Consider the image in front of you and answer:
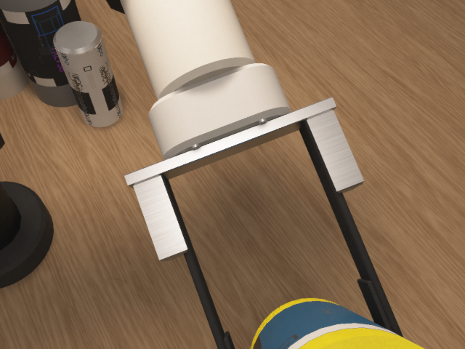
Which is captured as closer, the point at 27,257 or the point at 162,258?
the point at 162,258

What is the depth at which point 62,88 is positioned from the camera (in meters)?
0.627

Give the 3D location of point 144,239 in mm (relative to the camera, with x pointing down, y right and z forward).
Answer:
(73, -99, 551)

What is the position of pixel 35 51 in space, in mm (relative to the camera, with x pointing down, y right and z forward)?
(-143, -231, 573)

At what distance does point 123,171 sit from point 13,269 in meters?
0.169

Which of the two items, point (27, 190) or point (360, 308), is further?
point (27, 190)

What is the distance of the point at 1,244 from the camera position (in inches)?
19.73

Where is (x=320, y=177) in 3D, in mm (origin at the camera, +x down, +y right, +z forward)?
(2, 45, 249)

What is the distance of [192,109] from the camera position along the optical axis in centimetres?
22.9

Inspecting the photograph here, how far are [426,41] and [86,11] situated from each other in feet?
1.702

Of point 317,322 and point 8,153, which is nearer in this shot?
point 317,322

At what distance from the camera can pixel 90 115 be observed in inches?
24.12

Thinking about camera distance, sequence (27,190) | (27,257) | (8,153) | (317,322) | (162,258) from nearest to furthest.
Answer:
(317,322) < (162,258) < (27,257) < (27,190) < (8,153)

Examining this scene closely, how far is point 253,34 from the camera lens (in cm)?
73.4

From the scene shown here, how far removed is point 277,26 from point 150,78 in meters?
0.541

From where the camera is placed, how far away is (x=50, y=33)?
0.558m

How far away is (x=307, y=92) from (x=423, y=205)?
0.215 m

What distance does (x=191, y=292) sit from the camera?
1.697 feet

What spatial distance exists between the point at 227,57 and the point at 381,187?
0.409 metres

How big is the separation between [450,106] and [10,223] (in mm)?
561

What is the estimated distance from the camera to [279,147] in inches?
24.43

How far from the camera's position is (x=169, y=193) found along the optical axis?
23.3cm

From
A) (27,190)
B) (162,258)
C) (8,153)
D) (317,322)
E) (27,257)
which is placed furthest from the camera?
(8,153)
